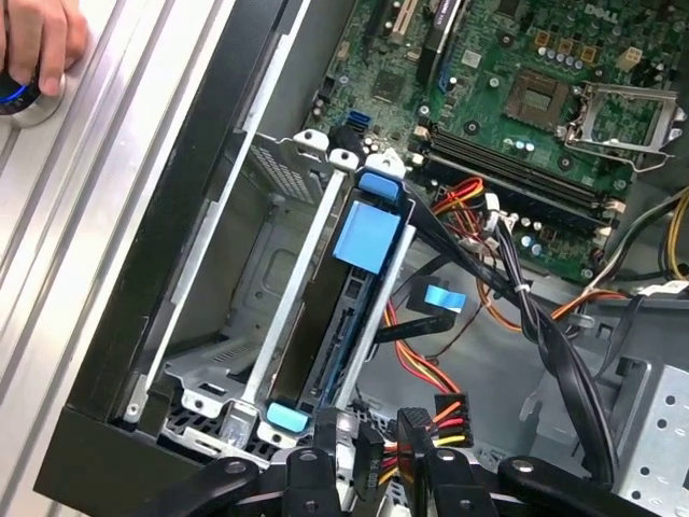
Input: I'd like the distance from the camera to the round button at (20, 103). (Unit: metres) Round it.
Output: approx. 0.34 metres
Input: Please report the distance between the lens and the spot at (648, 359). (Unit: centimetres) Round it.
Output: approx. 23 centimetres
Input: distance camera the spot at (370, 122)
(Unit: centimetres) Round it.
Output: approx. 33 centimetres
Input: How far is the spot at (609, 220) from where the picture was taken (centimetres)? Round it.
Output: approx. 30 centimetres
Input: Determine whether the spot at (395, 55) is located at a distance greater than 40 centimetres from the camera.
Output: nope
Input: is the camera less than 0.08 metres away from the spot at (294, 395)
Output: nope
